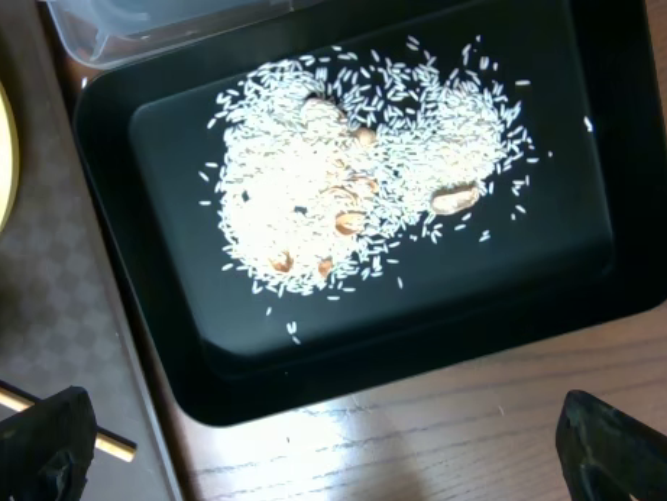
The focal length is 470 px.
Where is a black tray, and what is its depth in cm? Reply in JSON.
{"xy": [579, 265], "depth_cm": 27.3}
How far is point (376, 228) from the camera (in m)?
0.267
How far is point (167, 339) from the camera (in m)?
0.256
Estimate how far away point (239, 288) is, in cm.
27.5
